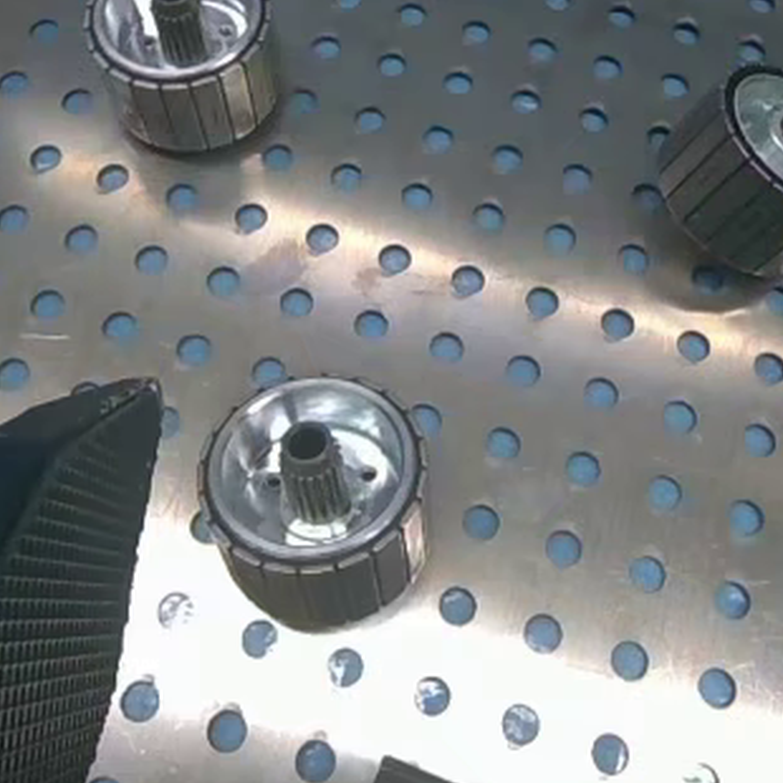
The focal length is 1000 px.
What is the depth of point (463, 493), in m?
0.19
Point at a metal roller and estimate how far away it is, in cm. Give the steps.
Pixel: (180, 23)
Endpoints: (110, 82), (268, 14)
Apparent size = sqrt((268 - 110)**2 + (82 - 14)**2) = 172 px
Real size ~ 3.5 cm
Distance from the camera = focal length * real size / apparent size = 1000 * 3.5 / 172 = 20.3 cm
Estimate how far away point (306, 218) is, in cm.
21.6
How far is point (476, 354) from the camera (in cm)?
20.4
